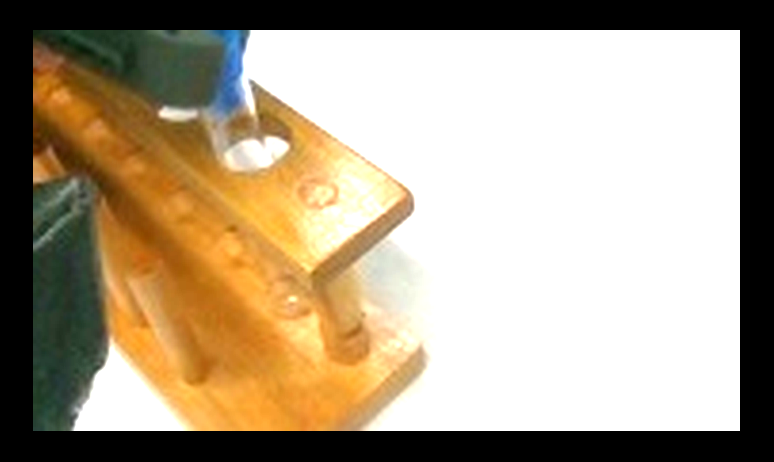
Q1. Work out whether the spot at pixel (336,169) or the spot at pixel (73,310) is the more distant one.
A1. the spot at pixel (336,169)

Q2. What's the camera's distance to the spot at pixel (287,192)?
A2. approximately 214 millimetres

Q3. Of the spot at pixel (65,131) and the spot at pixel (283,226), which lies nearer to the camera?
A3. the spot at pixel (283,226)

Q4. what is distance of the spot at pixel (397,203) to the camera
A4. approximately 209 millimetres

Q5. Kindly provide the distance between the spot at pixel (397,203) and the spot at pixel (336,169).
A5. approximately 20 millimetres

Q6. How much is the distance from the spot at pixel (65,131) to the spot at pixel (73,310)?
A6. approximately 281 millimetres

